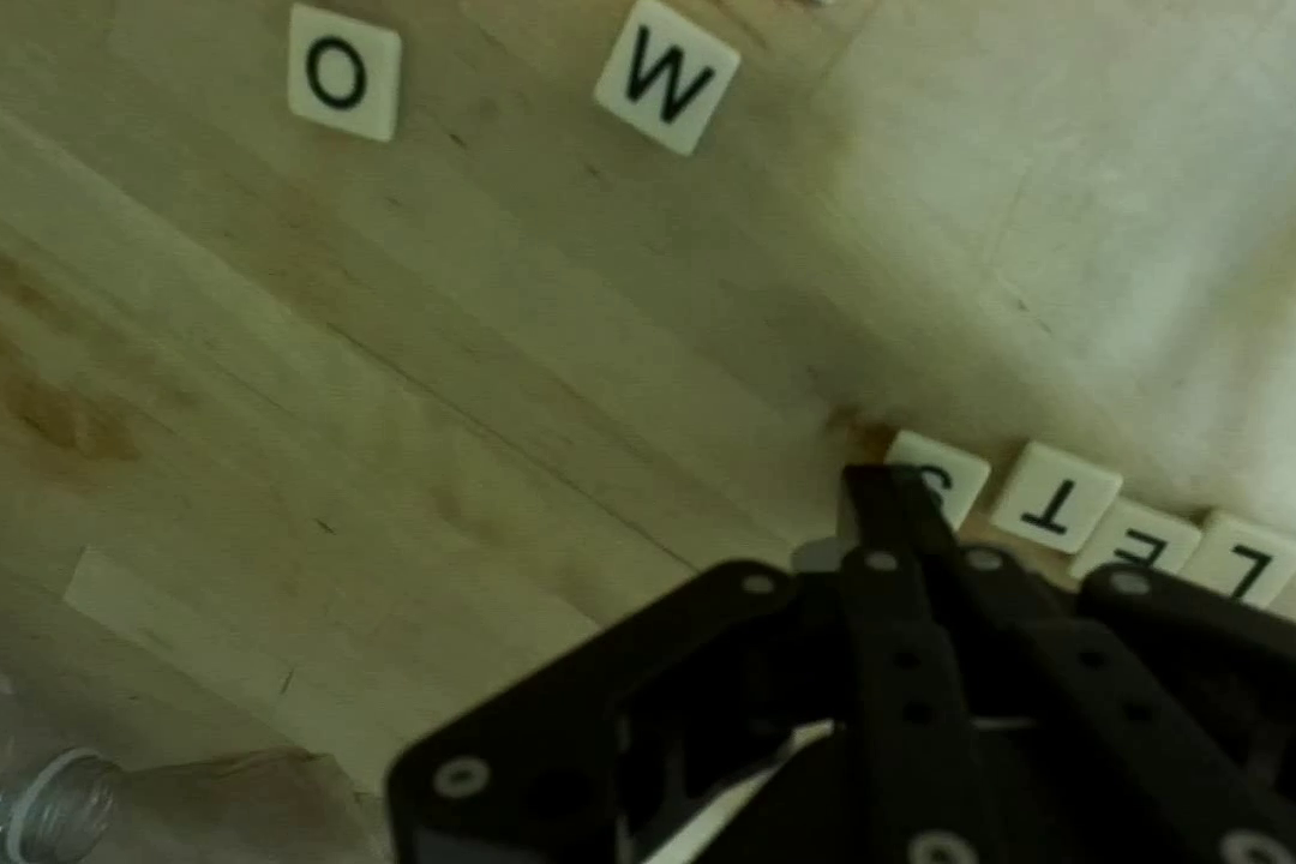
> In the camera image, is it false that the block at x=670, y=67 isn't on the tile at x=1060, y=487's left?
yes
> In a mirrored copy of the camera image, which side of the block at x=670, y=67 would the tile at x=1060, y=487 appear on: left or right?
left
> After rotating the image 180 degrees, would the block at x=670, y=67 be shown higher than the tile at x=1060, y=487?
no
